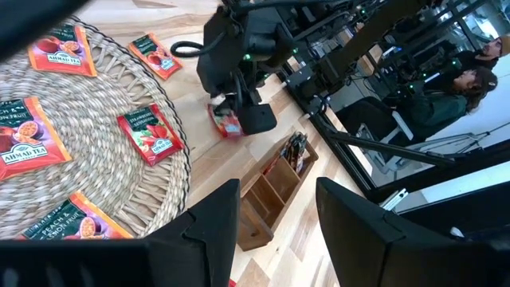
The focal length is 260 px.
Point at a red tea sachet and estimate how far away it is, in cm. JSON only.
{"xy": [146, 127], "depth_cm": 34.1}
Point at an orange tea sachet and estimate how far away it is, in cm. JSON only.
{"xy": [59, 52], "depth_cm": 30.5}
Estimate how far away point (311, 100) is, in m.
0.717
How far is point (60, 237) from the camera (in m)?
0.231
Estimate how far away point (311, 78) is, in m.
0.687
